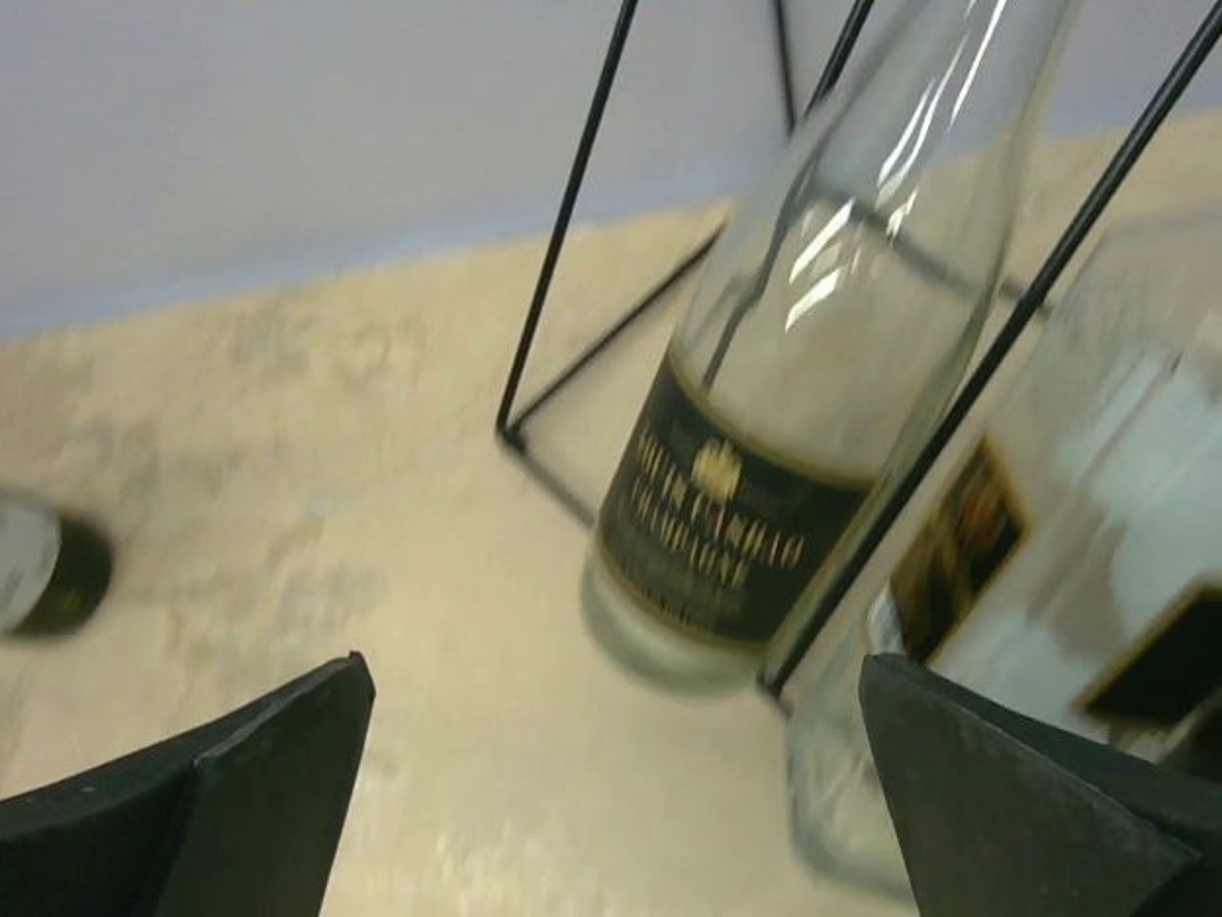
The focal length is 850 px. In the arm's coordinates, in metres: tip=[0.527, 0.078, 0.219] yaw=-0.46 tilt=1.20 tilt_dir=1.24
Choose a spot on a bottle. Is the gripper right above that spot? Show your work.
Bottle: at (823, 343)
Spot straight below the gripper: (781, 771)
Gap right in the image ≈ 0.040 m
Gap up in the image ≈ 0.092 m
Image right, in the arm's axes = (cos(yaw), sin(yaw)) = (cos(-0.46), sin(-0.46)) = (0.896, -0.444)
Image up, in the arm's axes = (-sin(yaw), cos(yaw)) = (0.444, 0.896)
Move = gap right × image right + gap up × image up = 0.040 × (0.896, -0.444) + 0.092 × (0.444, 0.896) = (0.077, 0.065) m
New position = tip + move = (0.527, 0.078) + (0.077, 0.065) = (0.604, 0.143) m
Length of the move = √(0.077² + 0.065²) = 0.101 m
Lined up (within 0.02 m)? 0.101 ≥ 0.02, so no
